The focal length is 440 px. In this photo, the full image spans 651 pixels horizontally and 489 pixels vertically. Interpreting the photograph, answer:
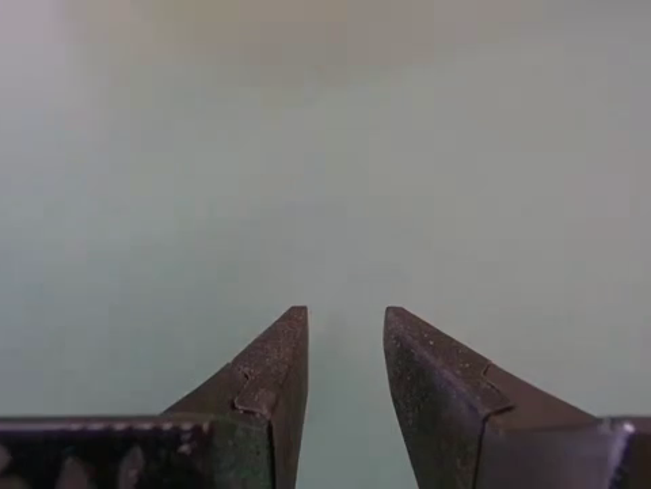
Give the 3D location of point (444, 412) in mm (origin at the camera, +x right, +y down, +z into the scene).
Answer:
(19, 27, 71)

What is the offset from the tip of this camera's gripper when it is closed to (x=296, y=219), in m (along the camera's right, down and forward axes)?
(-0.015, -0.028, 0.037)

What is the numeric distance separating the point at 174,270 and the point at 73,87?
2.81 inches

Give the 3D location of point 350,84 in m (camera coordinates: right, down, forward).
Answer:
(0.009, -0.059, 0.164)

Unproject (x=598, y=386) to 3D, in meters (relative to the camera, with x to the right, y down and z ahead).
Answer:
(0.093, 0.048, 0.152)

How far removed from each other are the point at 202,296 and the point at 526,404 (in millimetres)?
98

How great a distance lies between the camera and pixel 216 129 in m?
0.149

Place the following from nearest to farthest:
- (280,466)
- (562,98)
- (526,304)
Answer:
(280,466)
(526,304)
(562,98)

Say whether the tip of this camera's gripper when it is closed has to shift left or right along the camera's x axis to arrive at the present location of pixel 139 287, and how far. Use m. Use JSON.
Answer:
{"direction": "left", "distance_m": 0.062}

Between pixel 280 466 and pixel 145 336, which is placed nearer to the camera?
pixel 280 466

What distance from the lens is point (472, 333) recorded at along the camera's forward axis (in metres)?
0.148

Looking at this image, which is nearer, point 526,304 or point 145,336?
point 145,336

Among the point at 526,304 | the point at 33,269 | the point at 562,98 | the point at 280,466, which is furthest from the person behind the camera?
the point at 562,98

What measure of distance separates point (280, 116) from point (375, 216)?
0.160 feet

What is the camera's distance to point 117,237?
0.438 feet

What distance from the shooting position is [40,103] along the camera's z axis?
0.456 feet

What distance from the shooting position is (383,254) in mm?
149

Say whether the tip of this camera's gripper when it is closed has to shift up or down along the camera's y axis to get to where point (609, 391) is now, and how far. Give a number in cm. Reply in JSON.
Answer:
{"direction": "down", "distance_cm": 3.0}

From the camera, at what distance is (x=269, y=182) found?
0.148m

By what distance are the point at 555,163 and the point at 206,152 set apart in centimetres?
13.1

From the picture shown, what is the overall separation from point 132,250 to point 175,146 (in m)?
0.038

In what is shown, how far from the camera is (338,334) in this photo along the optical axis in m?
0.139

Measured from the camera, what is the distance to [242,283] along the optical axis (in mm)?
138

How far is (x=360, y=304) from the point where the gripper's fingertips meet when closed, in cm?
3.4

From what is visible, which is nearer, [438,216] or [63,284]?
[63,284]

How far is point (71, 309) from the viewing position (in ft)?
0.412

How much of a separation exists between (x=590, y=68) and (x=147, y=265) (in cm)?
19.3
